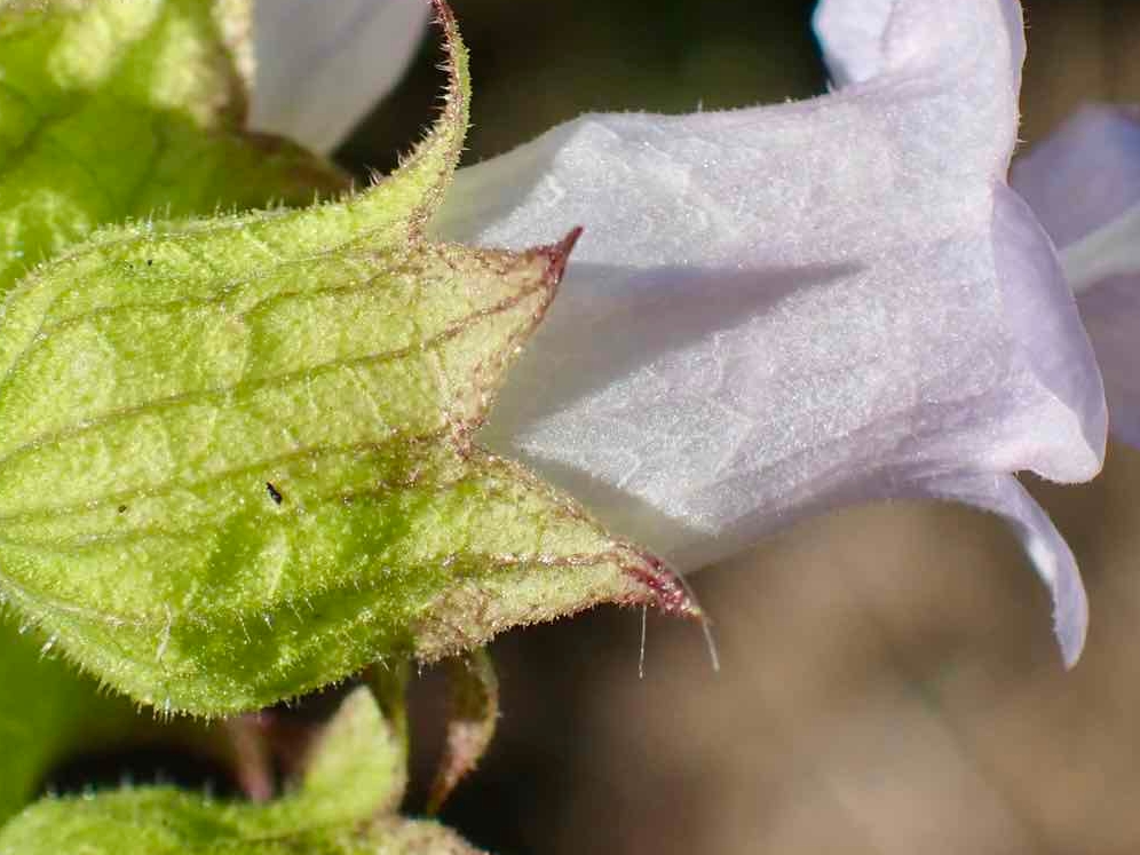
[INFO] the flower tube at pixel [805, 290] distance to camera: 5.5 cm.
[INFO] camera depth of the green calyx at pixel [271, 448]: 5.2 cm.
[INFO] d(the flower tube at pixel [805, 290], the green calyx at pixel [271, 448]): 1.0 cm.
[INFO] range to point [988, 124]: 5.5 cm.
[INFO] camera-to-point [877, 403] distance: 5.5 cm.
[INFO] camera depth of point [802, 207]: 5.5 cm.
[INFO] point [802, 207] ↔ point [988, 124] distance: 0.4 cm.
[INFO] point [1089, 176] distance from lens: 6.4 cm.
